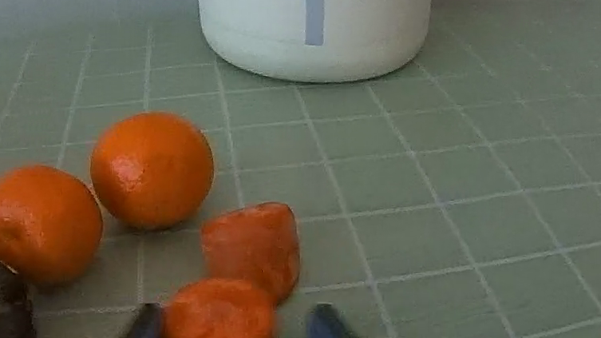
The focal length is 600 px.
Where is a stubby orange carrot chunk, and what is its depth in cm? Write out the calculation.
Pixel: (254, 242)
Endpoints: (206, 262), (298, 249)
Apparent size = sqrt((298 - 206)**2 + (262 - 249)**2) = 93 px
Real size ~ 2.8 cm
Distance from the camera = focal length * real size / apparent size = 600 * 2.8 / 93 = 18.1 cm
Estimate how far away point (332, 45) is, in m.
0.277
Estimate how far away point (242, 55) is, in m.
0.298
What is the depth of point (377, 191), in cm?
22.4
